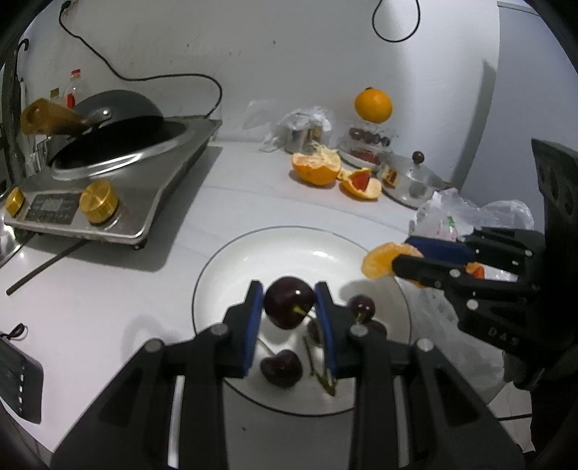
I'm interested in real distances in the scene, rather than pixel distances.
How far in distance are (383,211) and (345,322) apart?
13.33 inches

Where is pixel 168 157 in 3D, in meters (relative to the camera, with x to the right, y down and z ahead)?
(-0.150, -0.097, 0.240)

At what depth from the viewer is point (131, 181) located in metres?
0.187

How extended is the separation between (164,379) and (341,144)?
60.1 cm

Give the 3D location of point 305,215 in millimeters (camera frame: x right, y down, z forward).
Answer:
(28, -27, 326)

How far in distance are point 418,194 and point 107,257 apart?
0.524 meters

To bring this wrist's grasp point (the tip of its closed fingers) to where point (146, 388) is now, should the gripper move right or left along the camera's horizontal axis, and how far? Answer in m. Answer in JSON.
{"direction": "left", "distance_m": 0.042}

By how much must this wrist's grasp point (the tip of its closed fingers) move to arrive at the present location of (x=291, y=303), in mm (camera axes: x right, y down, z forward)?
(3, 1, -22)

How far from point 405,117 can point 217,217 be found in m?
0.687

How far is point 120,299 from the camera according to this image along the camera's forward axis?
16.6 centimetres

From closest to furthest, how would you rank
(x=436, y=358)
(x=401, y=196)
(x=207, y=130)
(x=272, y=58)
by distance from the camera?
1. (x=436, y=358)
2. (x=207, y=130)
3. (x=401, y=196)
4. (x=272, y=58)

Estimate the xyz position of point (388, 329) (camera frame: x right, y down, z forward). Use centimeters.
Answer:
(9.1, 8.5, 16.9)

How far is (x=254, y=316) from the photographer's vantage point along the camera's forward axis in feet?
0.303

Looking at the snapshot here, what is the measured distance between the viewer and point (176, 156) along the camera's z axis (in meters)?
0.246

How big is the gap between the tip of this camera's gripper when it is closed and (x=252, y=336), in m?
0.050

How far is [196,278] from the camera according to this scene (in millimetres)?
208

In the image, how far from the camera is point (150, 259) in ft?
0.703

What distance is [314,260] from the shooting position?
9.15 inches

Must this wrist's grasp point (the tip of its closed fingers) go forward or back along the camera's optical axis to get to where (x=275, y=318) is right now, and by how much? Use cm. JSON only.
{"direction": "back", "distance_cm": 1.8}

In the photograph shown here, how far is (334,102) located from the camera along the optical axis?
0.548 m

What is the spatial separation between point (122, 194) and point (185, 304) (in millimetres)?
125

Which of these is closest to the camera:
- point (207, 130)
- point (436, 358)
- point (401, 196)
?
point (436, 358)

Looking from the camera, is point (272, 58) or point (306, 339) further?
point (272, 58)

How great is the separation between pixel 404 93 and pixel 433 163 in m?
0.333

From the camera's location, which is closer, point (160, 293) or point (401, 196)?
point (160, 293)

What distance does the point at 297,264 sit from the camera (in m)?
0.228

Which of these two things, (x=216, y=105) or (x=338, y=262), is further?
(x=216, y=105)
